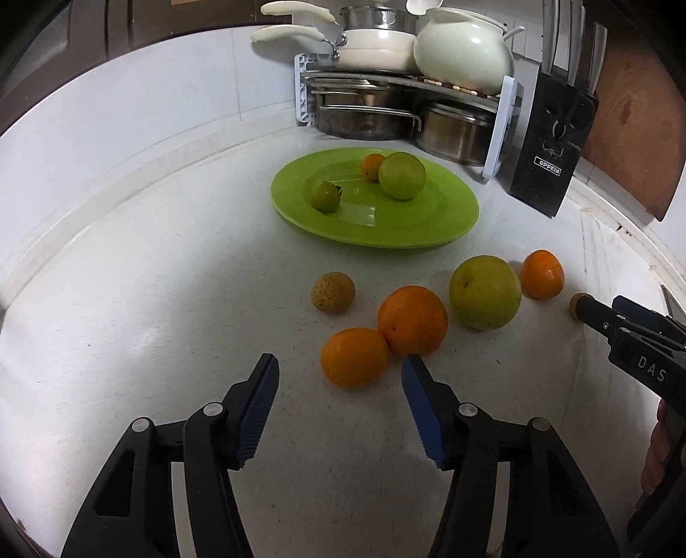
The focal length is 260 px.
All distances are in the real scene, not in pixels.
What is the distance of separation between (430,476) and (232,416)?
0.103 meters

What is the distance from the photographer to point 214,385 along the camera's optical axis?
0.449ft

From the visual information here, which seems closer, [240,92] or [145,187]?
[145,187]

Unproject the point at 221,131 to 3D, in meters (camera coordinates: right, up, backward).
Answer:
(-0.212, 0.286, -0.374)

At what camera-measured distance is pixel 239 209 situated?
25.9 cm

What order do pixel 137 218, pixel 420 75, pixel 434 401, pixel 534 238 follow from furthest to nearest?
pixel 420 75 > pixel 137 218 > pixel 534 238 > pixel 434 401

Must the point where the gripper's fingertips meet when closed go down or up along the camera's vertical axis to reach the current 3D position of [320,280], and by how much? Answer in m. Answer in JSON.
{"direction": "up", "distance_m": 0.041}

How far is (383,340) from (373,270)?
3.02 inches

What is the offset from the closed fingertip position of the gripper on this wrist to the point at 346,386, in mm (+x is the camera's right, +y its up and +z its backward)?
(4, -13, 4)

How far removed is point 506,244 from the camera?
9.01 inches

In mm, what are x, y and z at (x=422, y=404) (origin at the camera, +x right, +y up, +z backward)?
(29, -39, -83)

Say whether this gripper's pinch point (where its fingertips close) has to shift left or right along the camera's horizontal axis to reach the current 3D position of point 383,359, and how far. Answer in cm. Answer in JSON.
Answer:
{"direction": "right", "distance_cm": 2.2}

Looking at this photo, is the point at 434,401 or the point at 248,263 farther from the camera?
the point at 248,263

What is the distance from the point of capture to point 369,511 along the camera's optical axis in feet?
0.309

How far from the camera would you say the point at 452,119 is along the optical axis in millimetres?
314

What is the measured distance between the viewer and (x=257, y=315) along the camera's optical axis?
0.171 metres

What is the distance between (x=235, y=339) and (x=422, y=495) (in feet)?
0.468

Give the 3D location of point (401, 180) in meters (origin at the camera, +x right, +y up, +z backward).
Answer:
(0.060, 0.107, -0.235)

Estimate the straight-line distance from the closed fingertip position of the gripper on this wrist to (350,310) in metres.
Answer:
0.049

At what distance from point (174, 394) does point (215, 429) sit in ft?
0.313

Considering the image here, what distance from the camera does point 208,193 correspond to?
289 mm

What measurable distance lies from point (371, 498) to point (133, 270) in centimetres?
26.8

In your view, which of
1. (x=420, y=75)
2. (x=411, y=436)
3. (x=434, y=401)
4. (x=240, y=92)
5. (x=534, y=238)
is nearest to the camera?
(x=434, y=401)

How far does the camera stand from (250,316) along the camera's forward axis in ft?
0.558

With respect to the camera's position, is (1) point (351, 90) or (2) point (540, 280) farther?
(1) point (351, 90)

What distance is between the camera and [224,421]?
0.068m

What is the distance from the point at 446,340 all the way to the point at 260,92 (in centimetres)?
52.5
